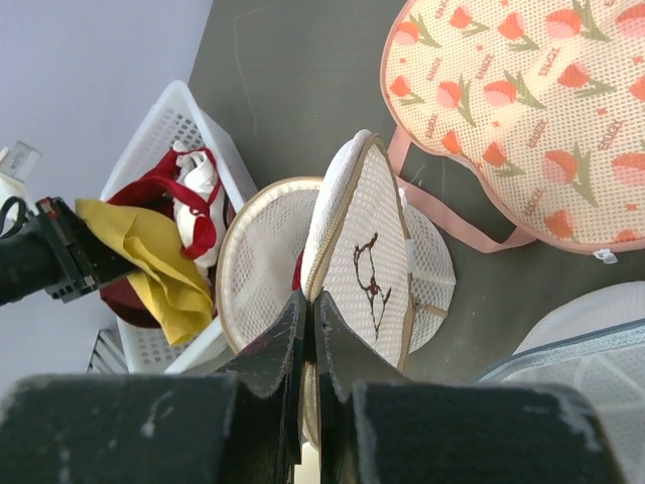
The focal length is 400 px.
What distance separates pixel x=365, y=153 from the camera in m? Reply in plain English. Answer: Pixel x=365, y=153 sits about 0.172 meters away.
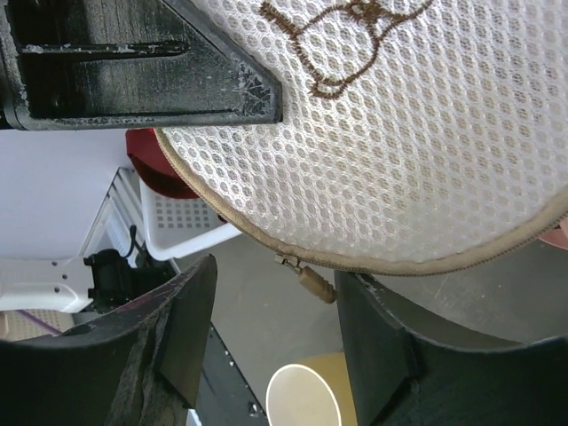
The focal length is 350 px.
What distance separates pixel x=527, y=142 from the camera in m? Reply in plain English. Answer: Pixel x=527, y=142 sits about 0.096 meters away.
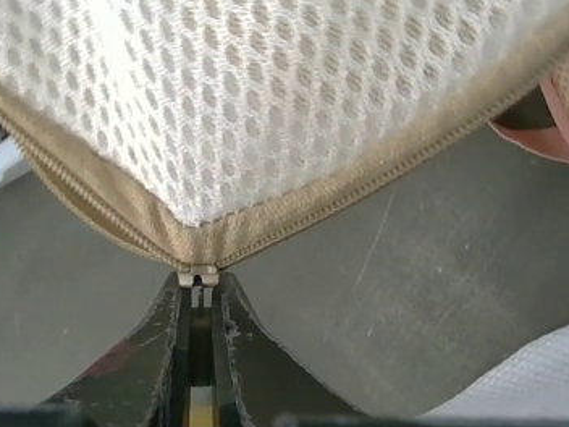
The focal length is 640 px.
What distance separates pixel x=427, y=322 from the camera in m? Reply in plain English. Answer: Pixel x=427, y=322 sits about 0.311 meters away.
